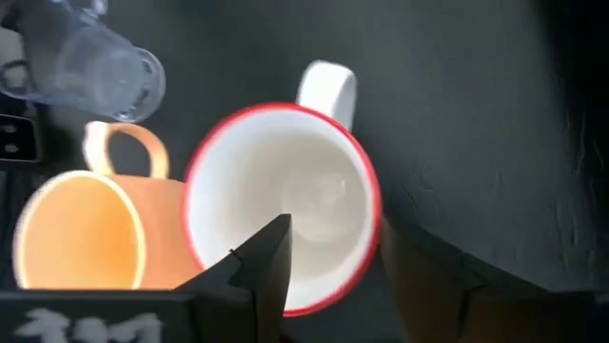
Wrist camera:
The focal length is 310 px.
Prompt: How far apart sideways are the gripper tips and the white mug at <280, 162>, and in what direction (mm)? Use signs: + is right.
Response: -23

Prompt: Alignment to the handle at <100, 130>, two components please: lateral and vertical. Give it in mm. Use signs: + is right and down.
Response: (-131, -16)

Prompt: Along the line the hand is pointing, how far ahead of the fingertips does the white mug lie (mm)?
Response: 51

